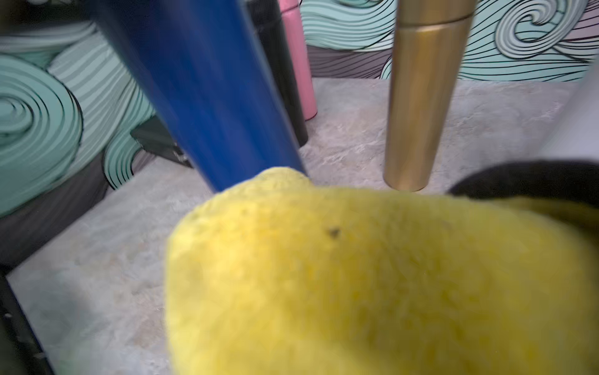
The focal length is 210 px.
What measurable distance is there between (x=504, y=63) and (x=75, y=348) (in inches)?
33.45

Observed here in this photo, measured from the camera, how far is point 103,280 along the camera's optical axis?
30.6cm

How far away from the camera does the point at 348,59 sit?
0.600 metres

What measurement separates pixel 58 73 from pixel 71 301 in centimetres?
38.9

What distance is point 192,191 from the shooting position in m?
0.401

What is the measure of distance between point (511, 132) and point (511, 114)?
5.5 centimetres

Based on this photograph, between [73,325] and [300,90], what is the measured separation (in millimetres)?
489

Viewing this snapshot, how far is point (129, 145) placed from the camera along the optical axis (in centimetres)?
51.7

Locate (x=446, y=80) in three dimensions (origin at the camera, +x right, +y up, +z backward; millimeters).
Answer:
(136, 94, -202)

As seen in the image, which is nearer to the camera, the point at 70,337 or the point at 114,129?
the point at 70,337

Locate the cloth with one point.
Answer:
(372, 275)

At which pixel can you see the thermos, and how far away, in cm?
(208, 91), 10.2 cm

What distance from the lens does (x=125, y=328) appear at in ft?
0.837

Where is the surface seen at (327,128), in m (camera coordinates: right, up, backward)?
(0.050, 0.115, -0.453)

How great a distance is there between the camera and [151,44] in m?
0.091

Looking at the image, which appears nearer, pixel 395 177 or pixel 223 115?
pixel 223 115

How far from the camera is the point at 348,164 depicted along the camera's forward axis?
1.207ft

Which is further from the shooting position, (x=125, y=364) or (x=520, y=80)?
(x=520, y=80)

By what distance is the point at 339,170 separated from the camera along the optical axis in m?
0.362
